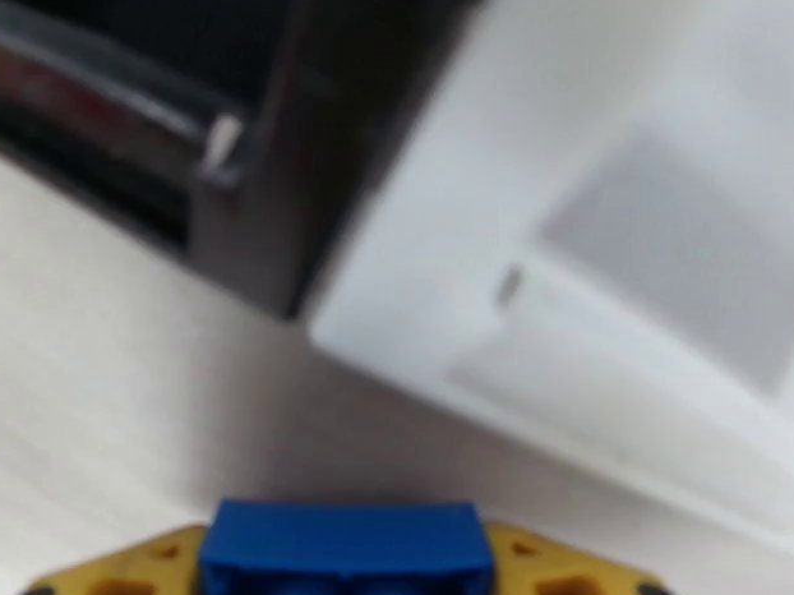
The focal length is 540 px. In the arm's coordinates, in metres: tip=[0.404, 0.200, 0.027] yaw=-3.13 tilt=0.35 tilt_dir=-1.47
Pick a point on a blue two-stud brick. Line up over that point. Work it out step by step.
Blue two-stud brick: pixel (344, 590)
Where the gripper would land: (360, 553)
Offset right in the image ≈ -0.002 m
Offset up in the image ≈ -0.004 m
Image right, in the arm's axes = (cos(yaw), sin(yaw)) = (cos(-3.13), sin(-3.13)) = (-1.000, -0.012)
Image up, in the arm's axes = (-sin(yaw), cos(yaw)) = (0.012, -1.000)
Move = offset right · image right + offset up · image up = -0.002 · (-1.000, -0.012) + (-0.004) · (0.012, -1.000) = (0.002, 0.004) m
Target = tip + move = (0.404, 0.200) + (0.002, 0.004) = (0.406, 0.204) m
Length of the move = √(0.002² + 0.004²) = 0.004 m
Lined up to begin with (within 0.02 m)? 0.004 < 0.02, so yes
